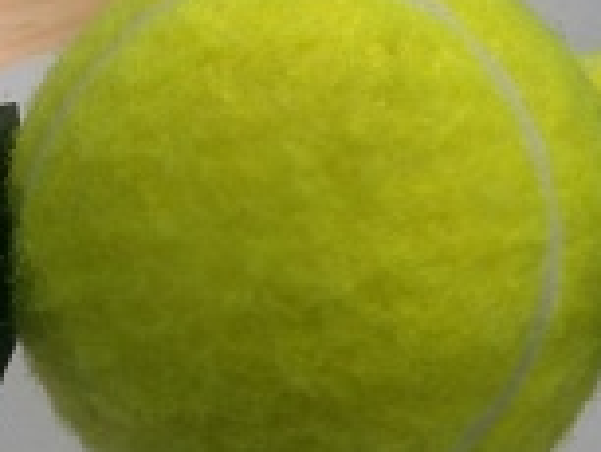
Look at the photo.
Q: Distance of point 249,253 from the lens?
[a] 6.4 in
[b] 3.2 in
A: b
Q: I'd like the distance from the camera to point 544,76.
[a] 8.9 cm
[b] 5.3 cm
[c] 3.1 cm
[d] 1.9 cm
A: a
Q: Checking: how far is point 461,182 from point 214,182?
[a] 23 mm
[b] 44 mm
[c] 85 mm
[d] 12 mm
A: a
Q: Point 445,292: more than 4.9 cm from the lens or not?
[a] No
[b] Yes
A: b
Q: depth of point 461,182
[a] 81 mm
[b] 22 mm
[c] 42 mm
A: a
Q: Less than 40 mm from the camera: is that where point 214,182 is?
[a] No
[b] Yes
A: a
